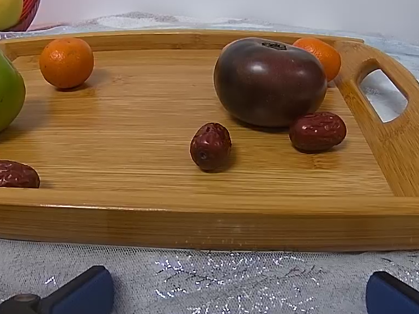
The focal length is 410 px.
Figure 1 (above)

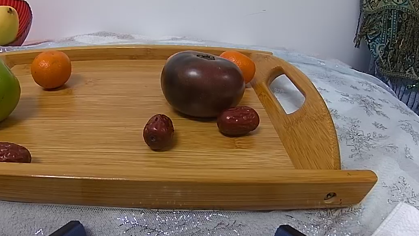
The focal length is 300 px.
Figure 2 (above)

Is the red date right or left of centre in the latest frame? left
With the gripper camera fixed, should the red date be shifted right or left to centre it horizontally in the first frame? right
